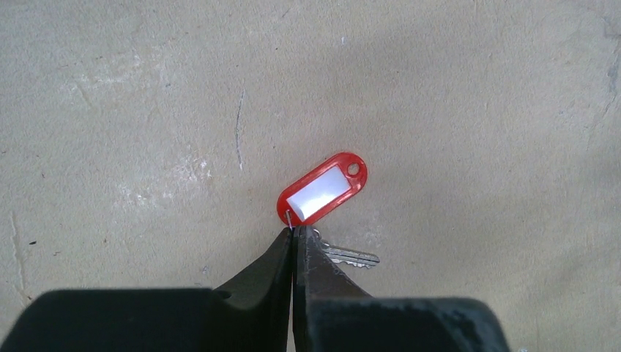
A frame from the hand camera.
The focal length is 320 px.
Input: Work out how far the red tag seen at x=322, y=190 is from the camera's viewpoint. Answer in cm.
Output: 15.5 centimetres.
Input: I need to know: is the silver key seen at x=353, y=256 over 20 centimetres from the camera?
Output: No.
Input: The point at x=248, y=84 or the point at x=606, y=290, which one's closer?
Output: The point at x=248, y=84.
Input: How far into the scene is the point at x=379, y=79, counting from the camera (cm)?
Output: 15.4 centimetres.
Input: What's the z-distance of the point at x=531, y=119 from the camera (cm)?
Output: 16.7 centimetres.
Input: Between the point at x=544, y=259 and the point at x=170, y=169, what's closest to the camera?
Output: The point at x=170, y=169.
